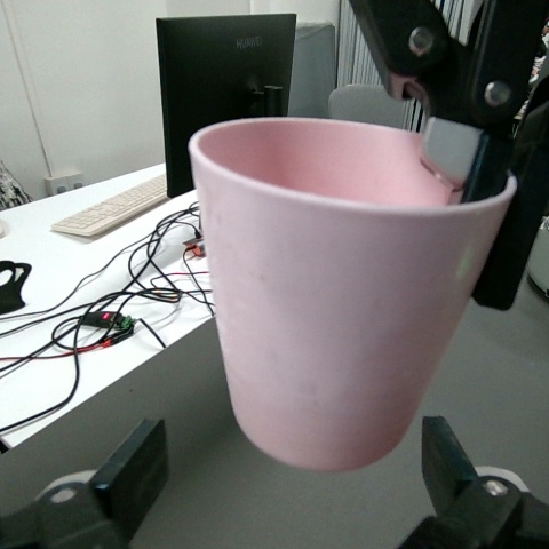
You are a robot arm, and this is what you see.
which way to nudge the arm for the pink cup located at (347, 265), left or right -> It's right for the pink cup located at (347, 265).
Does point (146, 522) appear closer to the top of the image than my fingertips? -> No.
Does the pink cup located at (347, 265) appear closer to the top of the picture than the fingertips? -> Yes.
